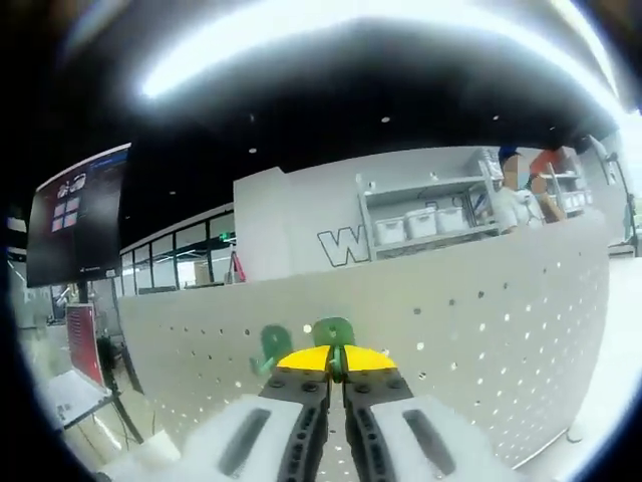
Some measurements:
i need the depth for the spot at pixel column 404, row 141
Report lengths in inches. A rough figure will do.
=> That's 98 inches.
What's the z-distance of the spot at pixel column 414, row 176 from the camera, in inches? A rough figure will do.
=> The spot at pixel column 414, row 176 sits about 101 inches away.
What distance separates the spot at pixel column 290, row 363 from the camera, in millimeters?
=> Around 82 millimeters.
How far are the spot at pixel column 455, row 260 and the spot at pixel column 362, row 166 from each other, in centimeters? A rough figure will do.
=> It comes to 278 centimeters.
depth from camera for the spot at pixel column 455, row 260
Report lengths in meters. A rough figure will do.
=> 0.13 meters, roughly.
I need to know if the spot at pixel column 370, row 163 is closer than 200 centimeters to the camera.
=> no
